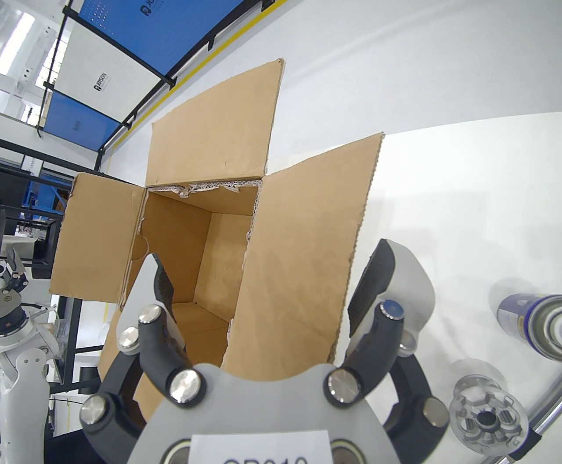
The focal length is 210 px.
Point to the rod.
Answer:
(544,421)

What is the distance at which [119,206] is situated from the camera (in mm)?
400

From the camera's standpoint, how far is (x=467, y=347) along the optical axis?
21.0cm

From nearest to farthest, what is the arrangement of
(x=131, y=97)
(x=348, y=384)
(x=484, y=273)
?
1. (x=348, y=384)
2. (x=484, y=273)
3. (x=131, y=97)

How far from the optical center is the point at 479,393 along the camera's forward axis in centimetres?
16.8

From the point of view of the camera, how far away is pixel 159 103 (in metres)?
2.532

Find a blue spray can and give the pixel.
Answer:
(527,315)

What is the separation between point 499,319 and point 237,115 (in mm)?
347

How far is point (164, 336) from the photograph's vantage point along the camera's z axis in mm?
73

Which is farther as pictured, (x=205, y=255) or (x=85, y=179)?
(x=205, y=255)

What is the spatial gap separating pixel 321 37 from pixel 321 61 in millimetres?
194

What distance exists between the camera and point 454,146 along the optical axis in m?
0.240

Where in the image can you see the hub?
(482, 412)

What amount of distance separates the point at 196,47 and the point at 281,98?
1459 mm

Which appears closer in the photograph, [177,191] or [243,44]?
[177,191]

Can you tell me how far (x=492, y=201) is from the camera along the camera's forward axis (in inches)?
8.36

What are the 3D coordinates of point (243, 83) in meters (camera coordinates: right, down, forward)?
(-0.033, -0.178, 0.236)

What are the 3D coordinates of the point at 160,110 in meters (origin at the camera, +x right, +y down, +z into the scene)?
(-1.328, -1.523, 2.462)

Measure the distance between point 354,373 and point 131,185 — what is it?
0.476 meters

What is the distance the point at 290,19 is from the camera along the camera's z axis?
4.521ft
